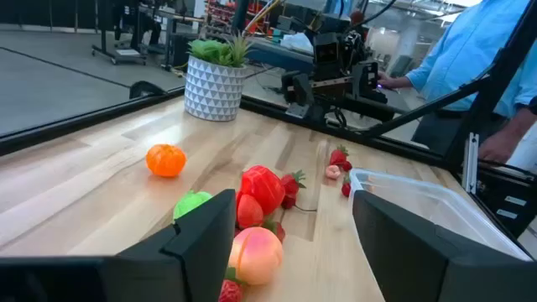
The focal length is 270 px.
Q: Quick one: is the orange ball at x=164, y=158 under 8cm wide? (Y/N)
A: Y
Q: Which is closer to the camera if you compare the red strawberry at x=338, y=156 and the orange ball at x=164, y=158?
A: The orange ball
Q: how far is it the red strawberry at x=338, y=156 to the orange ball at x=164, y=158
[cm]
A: About 35.0cm
